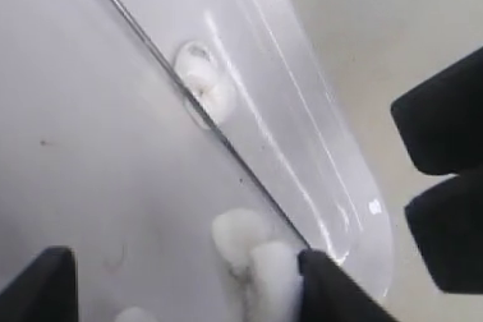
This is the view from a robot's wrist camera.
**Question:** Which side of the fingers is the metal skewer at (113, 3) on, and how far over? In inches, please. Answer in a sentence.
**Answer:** Lining my fingers up with the metal skewer at (113, 3) takes a sideways move of 0.9 in to the left.

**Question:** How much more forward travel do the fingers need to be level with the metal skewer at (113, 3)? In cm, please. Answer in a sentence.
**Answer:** To be level with the metal skewer at (113, 3), the gripper must still advance 10.2 cm.

